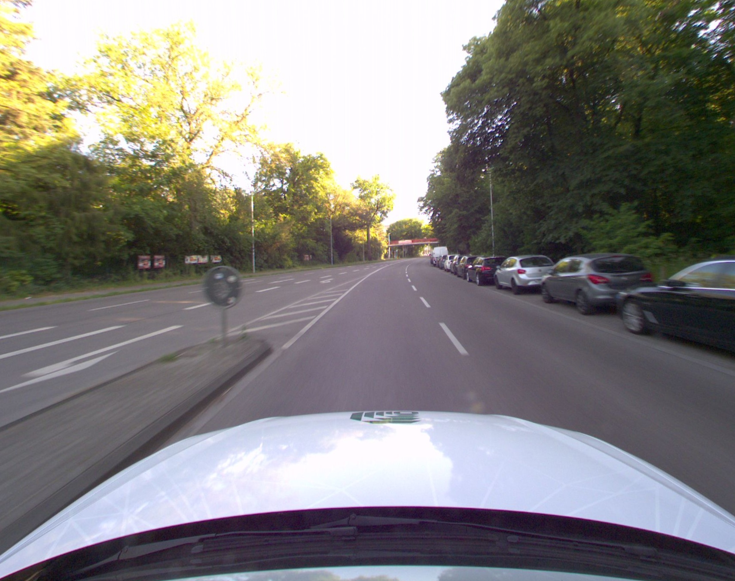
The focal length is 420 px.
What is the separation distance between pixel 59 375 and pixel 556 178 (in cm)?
2132

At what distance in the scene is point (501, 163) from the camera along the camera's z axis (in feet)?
68.3

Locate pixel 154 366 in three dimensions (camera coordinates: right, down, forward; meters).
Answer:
(-2.98, 1.02, 6.06)

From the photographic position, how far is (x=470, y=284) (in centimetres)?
2147

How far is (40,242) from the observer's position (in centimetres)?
2028

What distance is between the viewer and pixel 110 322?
11106 millimetres

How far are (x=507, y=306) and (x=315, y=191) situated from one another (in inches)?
2115

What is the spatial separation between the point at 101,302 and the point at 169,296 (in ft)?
8.71

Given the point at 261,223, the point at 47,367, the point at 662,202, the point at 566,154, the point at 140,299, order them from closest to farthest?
the point at 47,367 < the point at 140,299 < the point at 566,154 < the point at 662,202 < the point at 261,223

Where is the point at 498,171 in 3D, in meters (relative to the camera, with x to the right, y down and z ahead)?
(8.18, -7.36, 25.18)

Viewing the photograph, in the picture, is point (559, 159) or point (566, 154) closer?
point (559, 159)

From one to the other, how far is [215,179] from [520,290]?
103 ft

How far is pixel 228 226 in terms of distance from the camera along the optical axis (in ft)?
114

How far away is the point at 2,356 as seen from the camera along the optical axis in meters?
7.35

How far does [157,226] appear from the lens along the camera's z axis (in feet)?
86.5

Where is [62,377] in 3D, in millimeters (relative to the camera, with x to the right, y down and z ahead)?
(-4136, 1141, 5906)

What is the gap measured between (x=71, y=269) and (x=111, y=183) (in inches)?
190

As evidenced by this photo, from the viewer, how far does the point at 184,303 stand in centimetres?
1548

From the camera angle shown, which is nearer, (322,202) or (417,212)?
(322,202)

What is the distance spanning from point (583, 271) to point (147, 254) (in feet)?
82.0

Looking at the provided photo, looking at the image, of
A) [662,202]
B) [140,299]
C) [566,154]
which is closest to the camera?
[140,299]

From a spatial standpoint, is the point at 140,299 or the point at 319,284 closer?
the point at 140,299

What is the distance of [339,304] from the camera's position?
1381cm
